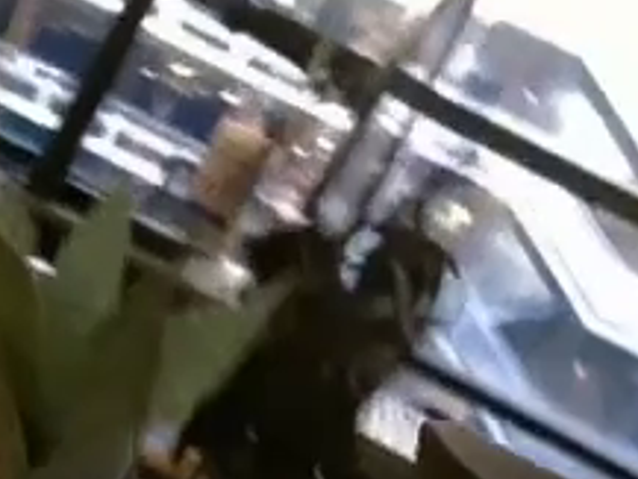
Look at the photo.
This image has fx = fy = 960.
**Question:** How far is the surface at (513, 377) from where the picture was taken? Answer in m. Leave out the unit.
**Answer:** 3.366

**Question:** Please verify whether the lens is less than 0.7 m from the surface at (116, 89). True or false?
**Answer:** false

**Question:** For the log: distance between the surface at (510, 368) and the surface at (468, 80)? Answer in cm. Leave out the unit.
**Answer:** 98.6

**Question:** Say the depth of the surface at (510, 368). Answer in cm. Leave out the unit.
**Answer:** 336.8

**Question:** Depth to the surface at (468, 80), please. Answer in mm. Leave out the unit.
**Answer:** 3347

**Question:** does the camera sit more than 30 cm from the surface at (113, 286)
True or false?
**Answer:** true

